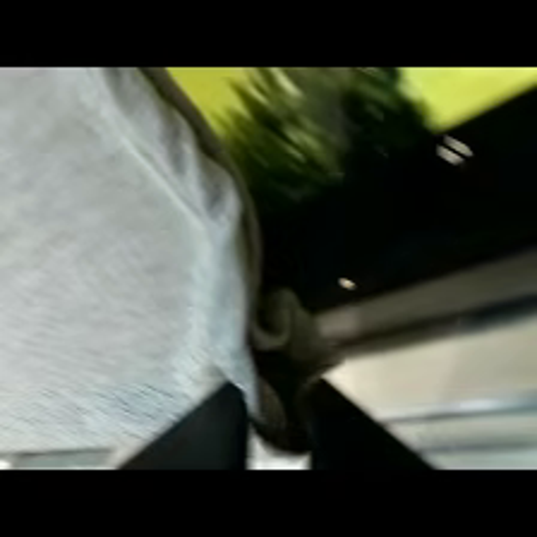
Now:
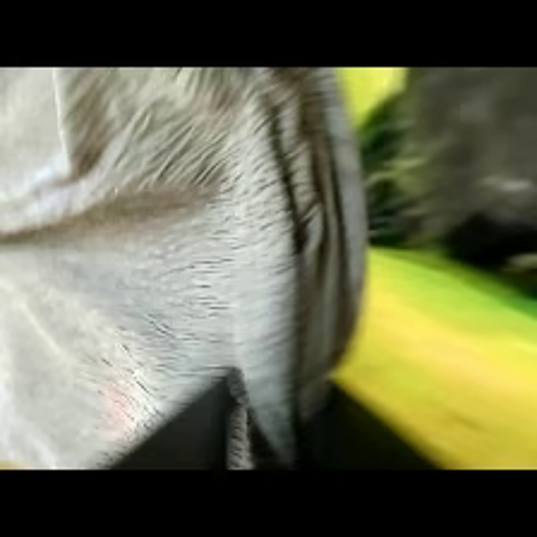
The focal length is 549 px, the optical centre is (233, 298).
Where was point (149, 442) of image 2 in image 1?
on the gripper
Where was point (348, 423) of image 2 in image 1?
on the gripper
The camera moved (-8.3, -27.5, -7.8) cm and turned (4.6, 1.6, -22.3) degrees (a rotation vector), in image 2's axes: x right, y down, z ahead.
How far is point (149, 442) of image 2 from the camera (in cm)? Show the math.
Same point in image 1: it moves with the camera, so can't triangulate
Estimated depth ≈ 11.3 cm
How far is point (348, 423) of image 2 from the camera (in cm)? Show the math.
Same point in image 1: it moves with the camera, so can't triangulate
Estimated depth ≈ 12.3 cm
